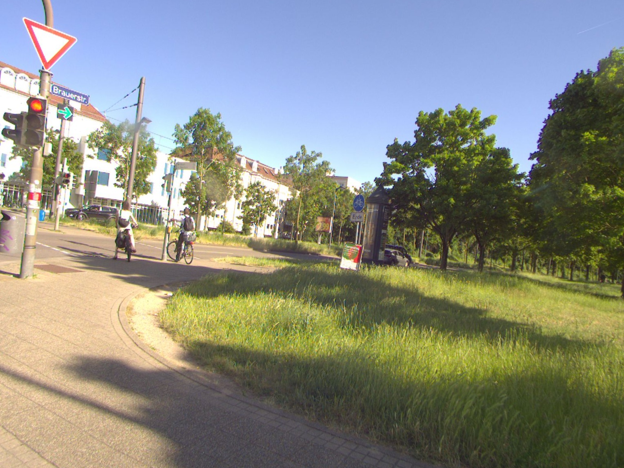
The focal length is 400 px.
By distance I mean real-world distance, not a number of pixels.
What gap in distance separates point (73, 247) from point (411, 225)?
2296 cm

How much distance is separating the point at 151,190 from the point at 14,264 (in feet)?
148

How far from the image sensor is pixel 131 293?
7.31 meters

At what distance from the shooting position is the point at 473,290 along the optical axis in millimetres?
12896

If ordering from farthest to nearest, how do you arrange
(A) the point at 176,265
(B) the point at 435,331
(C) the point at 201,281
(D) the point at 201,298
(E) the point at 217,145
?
(E) the point at 217,145, (A) the point at 176,265, (C) the point at 201,281, (D) the point at 201,298, (B) the point at 435,331

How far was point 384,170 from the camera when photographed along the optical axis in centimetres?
2674

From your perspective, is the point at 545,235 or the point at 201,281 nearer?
the point at 201,281

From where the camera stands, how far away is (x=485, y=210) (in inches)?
894

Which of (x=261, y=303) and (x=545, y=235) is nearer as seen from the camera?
(x=261, y=303)

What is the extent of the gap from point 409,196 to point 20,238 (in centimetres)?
2311

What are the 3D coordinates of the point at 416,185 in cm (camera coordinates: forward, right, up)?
(2478, 637, 287)

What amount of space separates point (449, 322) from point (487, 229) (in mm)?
30197

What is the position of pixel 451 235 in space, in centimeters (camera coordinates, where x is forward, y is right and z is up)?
(3138, 1086, -10)

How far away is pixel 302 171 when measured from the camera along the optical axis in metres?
32.6

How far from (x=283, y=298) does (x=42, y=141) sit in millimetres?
4992

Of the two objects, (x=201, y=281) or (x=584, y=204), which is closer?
(x=201, y=281)

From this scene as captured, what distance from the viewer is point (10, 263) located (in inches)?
354

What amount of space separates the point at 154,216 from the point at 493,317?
199 feet

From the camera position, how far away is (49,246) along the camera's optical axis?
13492 millimetres

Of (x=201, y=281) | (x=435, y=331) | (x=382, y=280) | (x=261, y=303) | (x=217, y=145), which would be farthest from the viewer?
(x=217, y=145)

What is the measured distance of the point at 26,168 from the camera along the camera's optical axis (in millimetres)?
42485

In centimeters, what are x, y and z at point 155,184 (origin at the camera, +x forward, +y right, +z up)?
(6194, -2400, 733)

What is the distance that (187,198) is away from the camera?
55.9 metres
